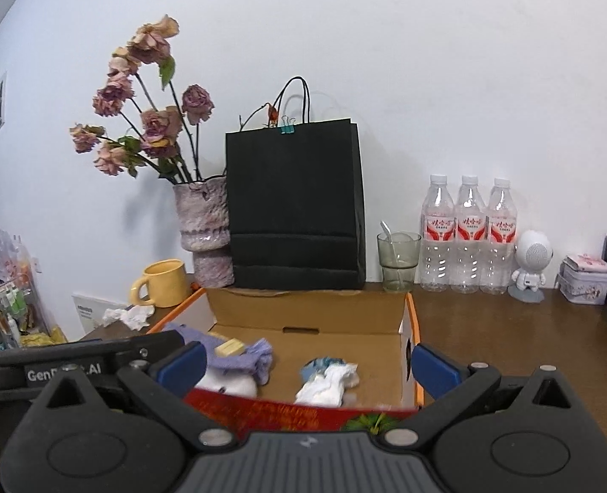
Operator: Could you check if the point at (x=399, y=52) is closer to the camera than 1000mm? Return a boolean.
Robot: True
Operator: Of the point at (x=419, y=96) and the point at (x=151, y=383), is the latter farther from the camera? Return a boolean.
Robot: False
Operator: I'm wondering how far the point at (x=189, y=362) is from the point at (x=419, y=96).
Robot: 603mm.
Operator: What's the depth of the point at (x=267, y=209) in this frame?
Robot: 583mm.
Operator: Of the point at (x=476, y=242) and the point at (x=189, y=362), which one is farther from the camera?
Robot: The point at (x=476, y=242).
